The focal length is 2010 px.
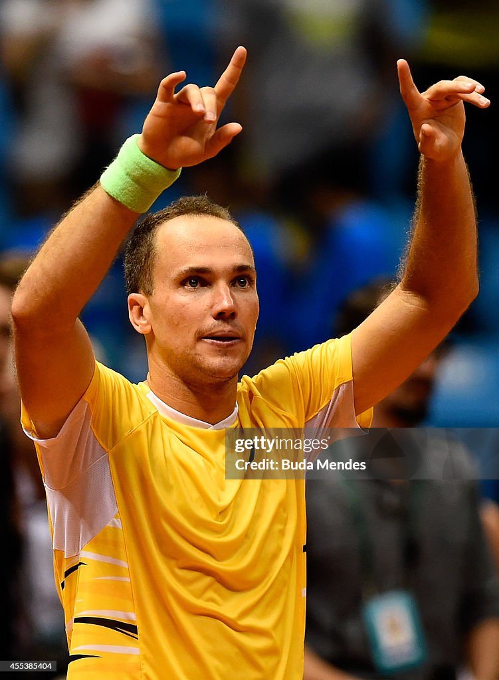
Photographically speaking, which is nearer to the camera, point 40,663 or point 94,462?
point 94,462

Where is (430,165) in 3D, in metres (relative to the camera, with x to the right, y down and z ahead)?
(0.50, -0.48, 5.50)

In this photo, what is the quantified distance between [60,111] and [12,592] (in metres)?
5.45

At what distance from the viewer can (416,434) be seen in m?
8.17

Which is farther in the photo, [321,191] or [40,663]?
[321,191]

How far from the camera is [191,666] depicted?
4.93m

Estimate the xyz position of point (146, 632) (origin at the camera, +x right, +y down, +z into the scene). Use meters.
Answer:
(-0.26, 0.73, 5.00)

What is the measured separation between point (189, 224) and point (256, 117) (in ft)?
23.9

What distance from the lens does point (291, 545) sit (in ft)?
17.8

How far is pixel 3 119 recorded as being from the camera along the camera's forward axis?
1255 centimetres

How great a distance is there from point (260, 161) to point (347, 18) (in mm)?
1188

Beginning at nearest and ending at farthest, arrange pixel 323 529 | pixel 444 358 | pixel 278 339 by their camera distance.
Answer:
pixel 323 529 → pixel 444 358 → pixel 278 339

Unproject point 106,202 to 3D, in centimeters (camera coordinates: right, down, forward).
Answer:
(-33, -32, 463)

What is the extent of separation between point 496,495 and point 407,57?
453cm

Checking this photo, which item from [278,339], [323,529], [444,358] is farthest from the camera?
[278,339]

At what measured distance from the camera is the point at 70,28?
488 inches

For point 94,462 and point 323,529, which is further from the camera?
point 323,529

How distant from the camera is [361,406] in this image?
6.06m

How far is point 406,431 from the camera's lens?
26.7ft

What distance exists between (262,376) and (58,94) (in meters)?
6.80

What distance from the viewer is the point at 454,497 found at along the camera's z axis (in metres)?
8.01

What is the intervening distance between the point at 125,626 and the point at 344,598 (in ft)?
8.66

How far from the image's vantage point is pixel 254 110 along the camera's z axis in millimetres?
12898
